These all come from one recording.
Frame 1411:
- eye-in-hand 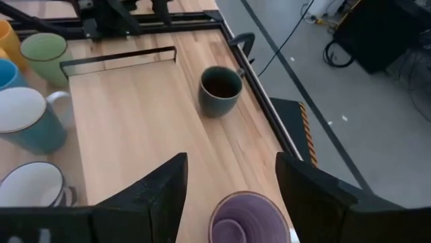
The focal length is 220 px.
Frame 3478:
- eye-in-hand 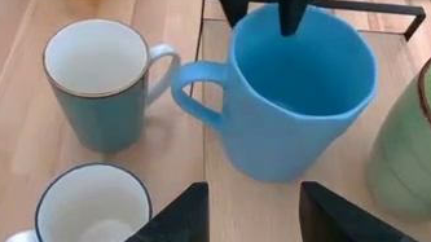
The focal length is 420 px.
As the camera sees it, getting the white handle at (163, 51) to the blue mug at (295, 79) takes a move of 10.9 cm right, 4.2 cm down and 12.1 cm back.
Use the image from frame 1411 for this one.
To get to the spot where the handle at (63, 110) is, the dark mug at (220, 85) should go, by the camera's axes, 35.4 cm left, 6.6 cm down and 6.1 cm back.
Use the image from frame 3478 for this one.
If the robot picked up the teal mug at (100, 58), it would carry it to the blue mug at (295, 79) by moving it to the right in the frame.
